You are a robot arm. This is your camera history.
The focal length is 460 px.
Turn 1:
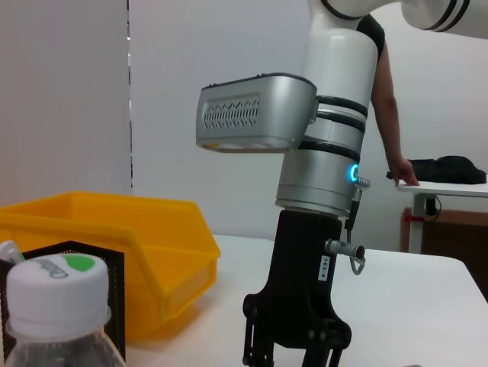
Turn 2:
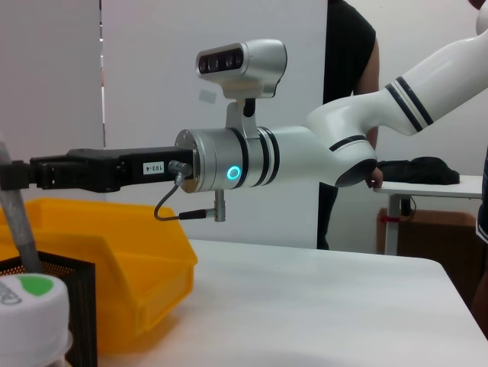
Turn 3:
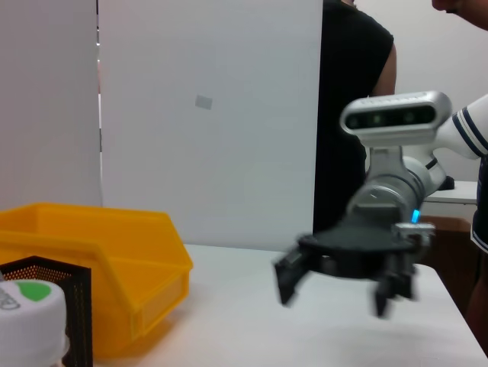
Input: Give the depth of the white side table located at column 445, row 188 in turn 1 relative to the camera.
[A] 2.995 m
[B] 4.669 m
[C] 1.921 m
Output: C
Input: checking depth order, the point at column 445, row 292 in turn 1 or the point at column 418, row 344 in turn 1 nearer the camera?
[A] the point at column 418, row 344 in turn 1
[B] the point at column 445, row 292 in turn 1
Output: A
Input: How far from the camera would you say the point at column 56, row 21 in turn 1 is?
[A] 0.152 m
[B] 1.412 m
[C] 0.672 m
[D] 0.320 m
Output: C
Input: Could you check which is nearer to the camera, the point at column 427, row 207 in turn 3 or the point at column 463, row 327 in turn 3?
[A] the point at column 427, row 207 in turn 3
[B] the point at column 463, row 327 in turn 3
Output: B
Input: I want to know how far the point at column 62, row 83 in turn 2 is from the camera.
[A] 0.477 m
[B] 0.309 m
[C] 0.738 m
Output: C
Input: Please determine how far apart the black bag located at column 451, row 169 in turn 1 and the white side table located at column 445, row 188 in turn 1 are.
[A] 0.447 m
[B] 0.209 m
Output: B
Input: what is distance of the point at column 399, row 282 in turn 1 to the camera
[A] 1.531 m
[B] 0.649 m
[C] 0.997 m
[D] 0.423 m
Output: B
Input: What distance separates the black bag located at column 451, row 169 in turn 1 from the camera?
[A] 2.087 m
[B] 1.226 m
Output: A
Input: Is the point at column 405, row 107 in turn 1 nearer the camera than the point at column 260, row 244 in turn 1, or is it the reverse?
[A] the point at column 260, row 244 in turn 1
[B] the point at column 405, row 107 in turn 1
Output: A
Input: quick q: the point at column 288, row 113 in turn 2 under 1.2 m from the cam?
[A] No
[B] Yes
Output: B
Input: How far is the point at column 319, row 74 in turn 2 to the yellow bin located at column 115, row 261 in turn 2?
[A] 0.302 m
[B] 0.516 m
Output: B
